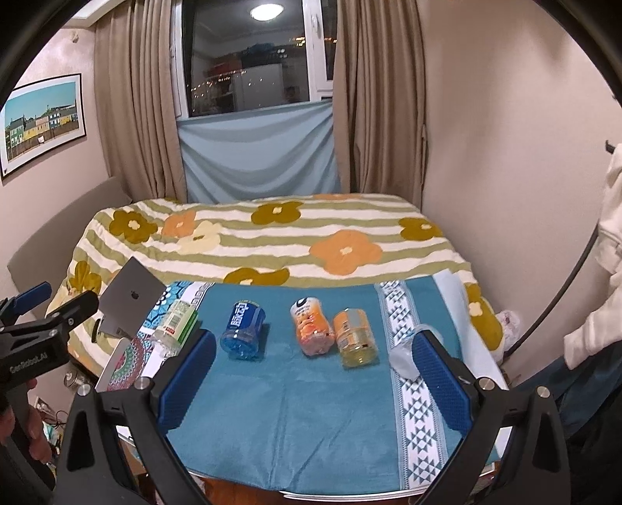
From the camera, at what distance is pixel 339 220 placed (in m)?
1.121

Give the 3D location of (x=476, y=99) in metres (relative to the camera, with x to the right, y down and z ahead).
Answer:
(0.716, -0.720, 0.657)

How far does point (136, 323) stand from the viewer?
637 millimetres

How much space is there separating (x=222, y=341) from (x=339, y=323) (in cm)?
19.1

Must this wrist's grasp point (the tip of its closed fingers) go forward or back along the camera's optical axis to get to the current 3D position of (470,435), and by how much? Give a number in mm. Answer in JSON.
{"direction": "back", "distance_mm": 86}

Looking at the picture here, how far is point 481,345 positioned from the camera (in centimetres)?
28.4

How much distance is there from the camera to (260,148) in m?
1.437

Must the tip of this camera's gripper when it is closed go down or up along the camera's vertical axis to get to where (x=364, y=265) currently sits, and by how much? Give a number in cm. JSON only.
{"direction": "up", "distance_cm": 3.7}

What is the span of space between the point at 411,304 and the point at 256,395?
341 mm

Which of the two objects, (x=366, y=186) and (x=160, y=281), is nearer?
(x=160, y=281)

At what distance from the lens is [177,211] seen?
52.40 inches

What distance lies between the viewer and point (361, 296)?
1.613ft

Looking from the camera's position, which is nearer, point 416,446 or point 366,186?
point 416,446

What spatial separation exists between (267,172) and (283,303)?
1300 millimetres

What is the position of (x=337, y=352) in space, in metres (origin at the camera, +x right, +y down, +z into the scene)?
(0.044, 0.147, 0.385)

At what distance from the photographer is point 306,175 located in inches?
61.87

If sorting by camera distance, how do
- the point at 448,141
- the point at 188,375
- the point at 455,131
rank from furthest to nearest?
the point at 448,141 → the point at 455,131 → the point at 188,375

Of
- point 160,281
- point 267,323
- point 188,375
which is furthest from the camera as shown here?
point 160,281

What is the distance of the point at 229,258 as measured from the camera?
94.7cm

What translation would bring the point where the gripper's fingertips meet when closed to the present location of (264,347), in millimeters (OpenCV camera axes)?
(-84, 109, 273)

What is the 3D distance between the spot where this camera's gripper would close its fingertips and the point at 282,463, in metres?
0.256

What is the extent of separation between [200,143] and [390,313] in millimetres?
1599

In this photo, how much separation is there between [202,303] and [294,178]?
129.2 centimetres

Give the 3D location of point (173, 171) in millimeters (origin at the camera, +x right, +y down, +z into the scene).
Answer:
(-961, -651, 1375)

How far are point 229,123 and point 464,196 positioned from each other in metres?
1.456

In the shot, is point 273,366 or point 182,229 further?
point 182,229

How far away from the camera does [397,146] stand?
1319mm
